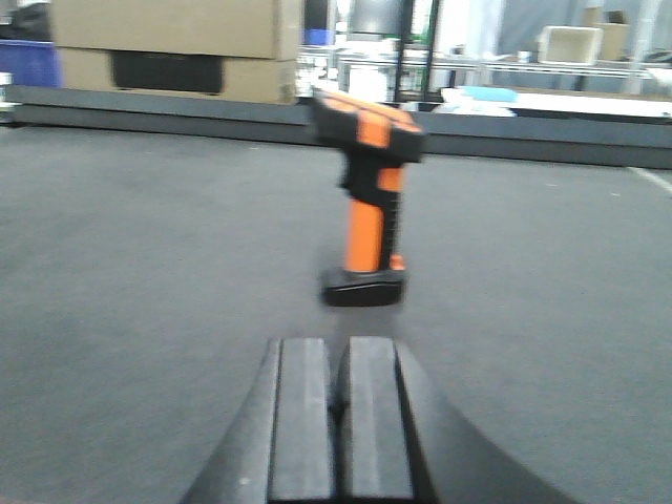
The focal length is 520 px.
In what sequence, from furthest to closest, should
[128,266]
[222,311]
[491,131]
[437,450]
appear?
[491,131] → [128,266] → [222,311] → [437,450]

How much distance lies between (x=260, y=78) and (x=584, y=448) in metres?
0.951

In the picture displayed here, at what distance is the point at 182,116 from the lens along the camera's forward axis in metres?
1.107

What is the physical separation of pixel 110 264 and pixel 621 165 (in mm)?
922

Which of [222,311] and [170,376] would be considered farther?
[222,311]

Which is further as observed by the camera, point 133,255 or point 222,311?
point 133,255

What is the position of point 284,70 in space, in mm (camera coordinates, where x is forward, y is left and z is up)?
(1145, 114, 367)

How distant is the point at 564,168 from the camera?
0.967m

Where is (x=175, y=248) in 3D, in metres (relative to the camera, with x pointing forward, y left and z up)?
(0.578, 0.177, -0.012)

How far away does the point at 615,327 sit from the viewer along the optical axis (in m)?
0.451

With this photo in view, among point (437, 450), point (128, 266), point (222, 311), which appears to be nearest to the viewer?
point (437, 450)

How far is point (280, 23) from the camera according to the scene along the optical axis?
1.071m

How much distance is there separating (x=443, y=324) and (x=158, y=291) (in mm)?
261

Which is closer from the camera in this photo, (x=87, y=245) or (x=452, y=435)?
(x=452, y=435)

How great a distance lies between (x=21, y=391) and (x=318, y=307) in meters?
0.231

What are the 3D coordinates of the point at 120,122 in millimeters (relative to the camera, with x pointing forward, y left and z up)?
(1130, 466, 250)

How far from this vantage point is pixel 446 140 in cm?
103.6

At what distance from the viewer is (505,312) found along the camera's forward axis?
46.9 centimetres

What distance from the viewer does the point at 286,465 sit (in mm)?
78

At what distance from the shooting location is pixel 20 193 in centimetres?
72.7

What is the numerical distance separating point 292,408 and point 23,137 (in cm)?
118.2

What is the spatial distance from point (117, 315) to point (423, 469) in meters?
0.421

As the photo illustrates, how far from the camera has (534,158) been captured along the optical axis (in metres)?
1.023
